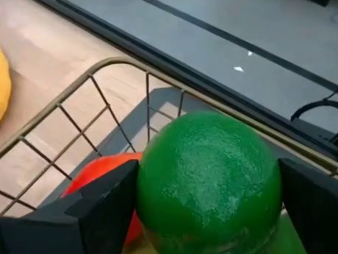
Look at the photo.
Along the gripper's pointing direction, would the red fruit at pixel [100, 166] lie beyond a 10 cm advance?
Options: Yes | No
No
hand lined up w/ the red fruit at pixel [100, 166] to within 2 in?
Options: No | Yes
No
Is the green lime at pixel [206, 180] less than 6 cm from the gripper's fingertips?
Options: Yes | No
Yes
